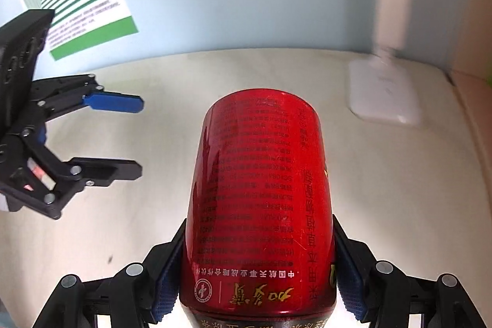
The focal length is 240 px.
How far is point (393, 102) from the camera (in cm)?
31.2
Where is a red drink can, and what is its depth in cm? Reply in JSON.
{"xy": [259, 285], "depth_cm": 7.1}
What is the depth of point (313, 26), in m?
0.404
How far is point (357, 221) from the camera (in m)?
0.235
